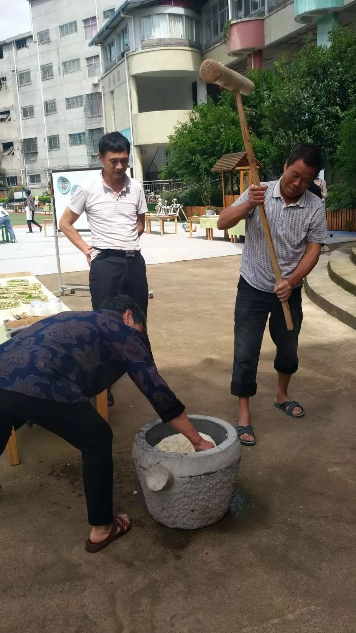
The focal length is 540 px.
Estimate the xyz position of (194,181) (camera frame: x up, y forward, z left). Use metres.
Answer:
(5.80, 23.47, -0.71)

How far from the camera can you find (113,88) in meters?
34.3

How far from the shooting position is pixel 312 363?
499cm

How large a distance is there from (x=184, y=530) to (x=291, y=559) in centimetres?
53

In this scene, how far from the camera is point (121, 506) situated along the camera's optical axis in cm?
288

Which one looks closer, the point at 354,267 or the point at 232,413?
the point at 232,413

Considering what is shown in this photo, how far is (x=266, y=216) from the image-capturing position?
10.6ft

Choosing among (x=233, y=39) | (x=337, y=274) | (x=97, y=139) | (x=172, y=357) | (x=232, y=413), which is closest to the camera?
(x=232, y=413)

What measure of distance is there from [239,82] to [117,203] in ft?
3.96

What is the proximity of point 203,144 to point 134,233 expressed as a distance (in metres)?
19.9

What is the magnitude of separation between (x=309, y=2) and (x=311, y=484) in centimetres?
1885

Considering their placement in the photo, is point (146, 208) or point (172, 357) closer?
point (146, 208)

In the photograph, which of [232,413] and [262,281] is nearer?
[262,281]

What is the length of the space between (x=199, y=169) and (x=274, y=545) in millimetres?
21789

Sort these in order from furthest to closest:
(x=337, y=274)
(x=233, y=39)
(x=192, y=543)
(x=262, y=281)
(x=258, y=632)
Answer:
(x=233, y=39) > (x=337, y=274) > (x=262, y=281) > (x=192, y=543) > (x=258, y=632)

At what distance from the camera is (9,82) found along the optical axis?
48.1 meters

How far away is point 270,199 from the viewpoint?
10.8 ft

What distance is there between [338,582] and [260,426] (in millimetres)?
1569

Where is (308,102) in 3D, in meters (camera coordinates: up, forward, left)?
(6.72, 17.14, -4.09)

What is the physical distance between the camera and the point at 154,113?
30091 mm

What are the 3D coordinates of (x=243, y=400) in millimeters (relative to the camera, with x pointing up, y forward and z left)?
(-558, 3610, -438)

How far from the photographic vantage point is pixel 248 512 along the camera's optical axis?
2778mm

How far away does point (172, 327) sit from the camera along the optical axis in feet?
20.8
